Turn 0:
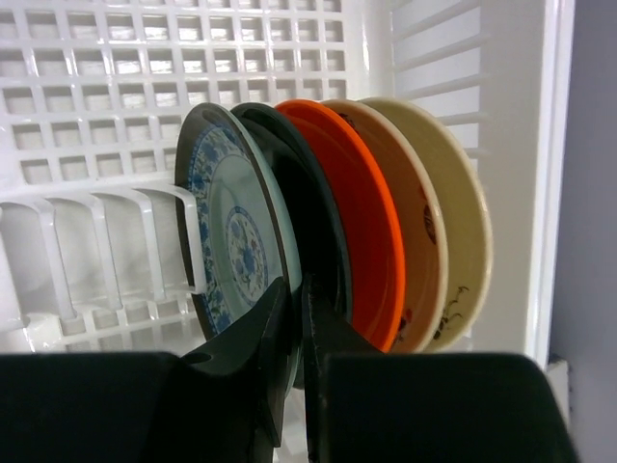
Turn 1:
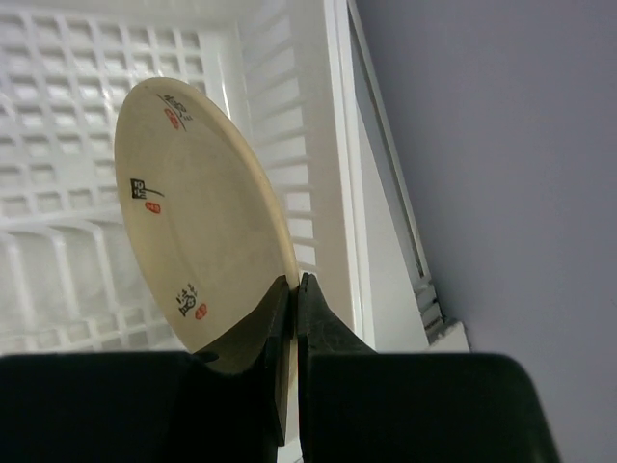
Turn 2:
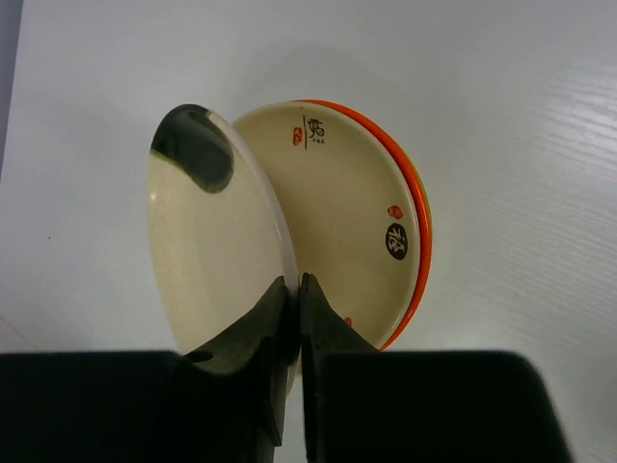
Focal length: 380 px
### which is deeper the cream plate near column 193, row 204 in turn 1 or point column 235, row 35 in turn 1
point column 235, row 35 in turn 1

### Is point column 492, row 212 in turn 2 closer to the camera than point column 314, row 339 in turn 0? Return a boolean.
false

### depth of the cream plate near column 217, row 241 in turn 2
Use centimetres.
19.7

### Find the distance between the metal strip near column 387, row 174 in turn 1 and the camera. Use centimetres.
46.9

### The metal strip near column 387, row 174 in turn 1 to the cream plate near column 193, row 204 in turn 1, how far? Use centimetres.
31.9

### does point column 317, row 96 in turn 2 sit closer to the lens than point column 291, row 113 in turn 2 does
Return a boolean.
false

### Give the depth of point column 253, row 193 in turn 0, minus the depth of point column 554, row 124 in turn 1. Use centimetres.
-17.1

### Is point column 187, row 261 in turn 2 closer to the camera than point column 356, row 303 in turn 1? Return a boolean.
true

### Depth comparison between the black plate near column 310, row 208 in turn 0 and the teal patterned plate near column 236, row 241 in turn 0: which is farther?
teal patterned plate

